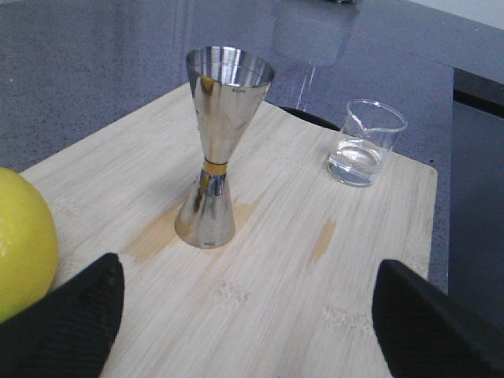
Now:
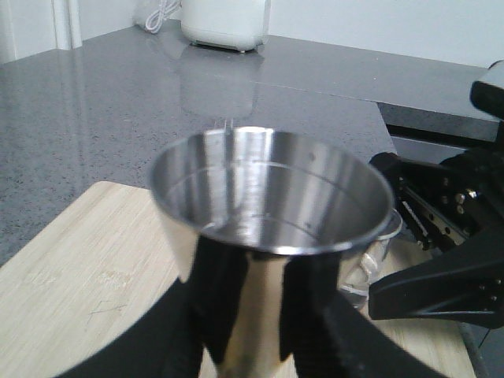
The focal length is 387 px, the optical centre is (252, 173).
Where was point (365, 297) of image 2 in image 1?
[367, 179]
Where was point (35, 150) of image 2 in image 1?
[158, 50]
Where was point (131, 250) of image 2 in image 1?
hidden
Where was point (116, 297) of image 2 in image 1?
hidden
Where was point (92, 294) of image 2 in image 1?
[190, 136]
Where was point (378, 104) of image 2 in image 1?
[455, 69]
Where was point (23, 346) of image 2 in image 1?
[150, 148]
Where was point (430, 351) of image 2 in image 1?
[402, 219]
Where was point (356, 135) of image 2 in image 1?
[420, 89]
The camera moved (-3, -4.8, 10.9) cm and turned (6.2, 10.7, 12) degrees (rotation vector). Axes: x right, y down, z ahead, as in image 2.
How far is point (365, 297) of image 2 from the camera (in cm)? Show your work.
Match in image 1: (367, 179)
Lens distortion: small
With the camera's turn undone = (367, 179) rotated by (-6.2, -10.7, -12) degrees = (296, 204)
Parallax in y = 204 - 297 = -93 px
Pixels from centre = 204 - 173 = 31 px
Depth = (focal length · move down - pixels from centre · move ahead) / parallax = (387 · (-4.8) - 31 · 10.9) / (-93) = (-1857.6 - 337.9) / (-93) = -2195.5 / (-93) = 23.6 cm
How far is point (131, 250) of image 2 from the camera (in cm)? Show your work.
Match in image 1: hidden, so can't triangulate
Depth by eye ≈ 26.3 cm
